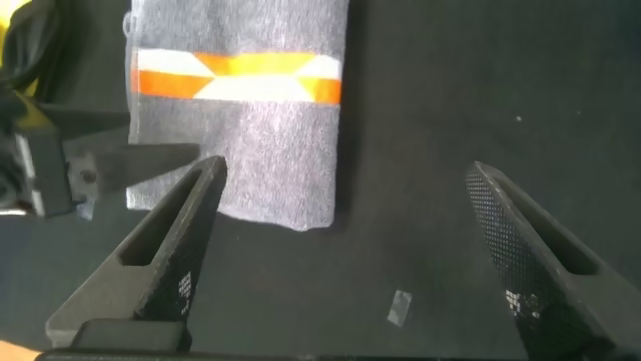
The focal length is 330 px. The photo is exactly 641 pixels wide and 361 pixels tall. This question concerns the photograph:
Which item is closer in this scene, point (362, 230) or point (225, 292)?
point (362, 230)

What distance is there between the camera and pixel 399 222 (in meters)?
0.265

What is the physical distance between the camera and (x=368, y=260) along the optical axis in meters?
0.273

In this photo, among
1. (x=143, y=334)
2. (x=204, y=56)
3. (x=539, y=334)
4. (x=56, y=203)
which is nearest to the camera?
(x=143, y=334)

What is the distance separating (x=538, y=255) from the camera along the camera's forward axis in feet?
0.273

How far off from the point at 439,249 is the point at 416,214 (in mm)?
34

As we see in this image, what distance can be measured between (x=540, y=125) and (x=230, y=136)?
22.9 cm

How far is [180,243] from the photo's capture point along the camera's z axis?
0.285 feet

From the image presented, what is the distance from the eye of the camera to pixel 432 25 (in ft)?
0.801

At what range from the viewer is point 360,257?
274mm

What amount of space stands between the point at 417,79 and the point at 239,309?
0.829 ft

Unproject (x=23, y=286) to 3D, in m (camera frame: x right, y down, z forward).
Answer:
(-0.325, 0.112, 0.354)

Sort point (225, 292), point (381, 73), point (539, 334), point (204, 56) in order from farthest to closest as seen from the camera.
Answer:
1. point (225, 292)
2. point (381, 73)
3. point (204, 56)
4. point (539, 334)

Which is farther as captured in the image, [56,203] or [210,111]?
[210,111]

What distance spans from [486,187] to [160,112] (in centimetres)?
22.0

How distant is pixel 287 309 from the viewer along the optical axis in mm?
293

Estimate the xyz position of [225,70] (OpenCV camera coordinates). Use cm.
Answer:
(-6.8, -8.3, 23.7)

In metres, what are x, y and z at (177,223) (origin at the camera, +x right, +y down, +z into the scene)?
(-0.040, 0.011, 0.092)

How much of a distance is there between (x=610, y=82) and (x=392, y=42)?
0.509ft

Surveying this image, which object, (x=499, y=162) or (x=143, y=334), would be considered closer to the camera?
(x=143, y=334)

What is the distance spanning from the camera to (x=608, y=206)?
0.234m

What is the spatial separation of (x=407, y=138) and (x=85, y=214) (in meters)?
0.320

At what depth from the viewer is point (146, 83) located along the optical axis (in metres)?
0.232
